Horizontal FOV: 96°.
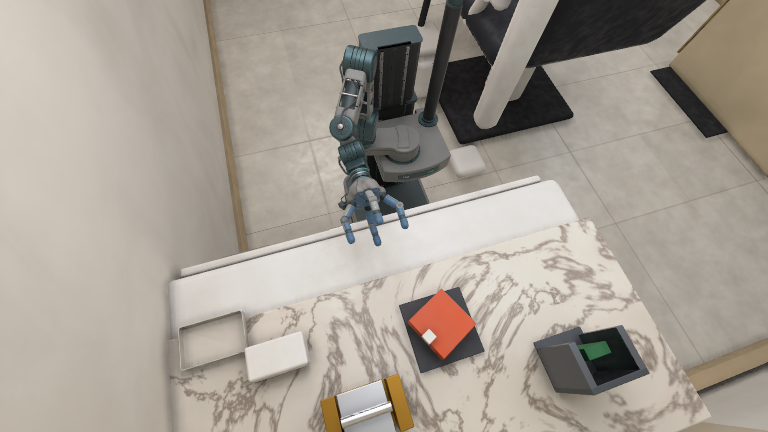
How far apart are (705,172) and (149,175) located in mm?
3394

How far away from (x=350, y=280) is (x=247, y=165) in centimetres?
161.7

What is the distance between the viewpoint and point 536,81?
2.75 metres

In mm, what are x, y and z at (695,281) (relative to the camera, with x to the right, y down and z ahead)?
(1935, 407, 2156)

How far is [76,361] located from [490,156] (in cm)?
238.5

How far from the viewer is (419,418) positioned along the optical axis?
0.94 meters

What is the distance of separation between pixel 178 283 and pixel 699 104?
374.1 centimetres

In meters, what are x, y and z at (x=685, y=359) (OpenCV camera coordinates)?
(1.701, 0.809, 1.957)

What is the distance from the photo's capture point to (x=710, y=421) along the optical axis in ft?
4.70

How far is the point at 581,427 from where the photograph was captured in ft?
3.11

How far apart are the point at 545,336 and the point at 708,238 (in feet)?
6.81

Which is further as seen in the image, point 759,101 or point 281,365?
point 759,101

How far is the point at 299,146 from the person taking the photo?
2467 millimetres

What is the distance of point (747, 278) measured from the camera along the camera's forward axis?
217.8 cm

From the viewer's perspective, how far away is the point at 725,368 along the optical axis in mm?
1822

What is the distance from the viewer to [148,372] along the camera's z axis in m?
0.87

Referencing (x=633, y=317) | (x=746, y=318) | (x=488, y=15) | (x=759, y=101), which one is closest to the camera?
(x=633, y=317)

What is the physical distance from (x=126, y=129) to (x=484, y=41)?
1755 millimetres

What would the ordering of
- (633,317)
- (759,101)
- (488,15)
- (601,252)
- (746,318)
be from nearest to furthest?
1. (633,317)
2. (601,252)
3. (488,15)
4. (746,318)
5. (759,101)

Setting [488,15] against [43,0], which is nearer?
[43,0]

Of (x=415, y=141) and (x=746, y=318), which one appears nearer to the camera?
(x=415, y=141)

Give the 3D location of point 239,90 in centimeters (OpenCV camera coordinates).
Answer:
(-111.0, -96.4, 266.4)

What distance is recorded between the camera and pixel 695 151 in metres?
2.59
